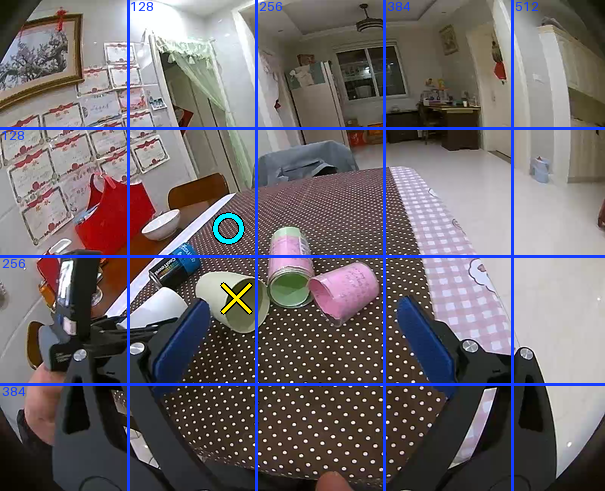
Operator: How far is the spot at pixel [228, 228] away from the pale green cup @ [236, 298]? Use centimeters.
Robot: Approximately 35.3 centimetres.
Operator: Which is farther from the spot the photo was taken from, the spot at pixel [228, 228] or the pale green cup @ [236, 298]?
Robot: The spot at pixel [228, 228].
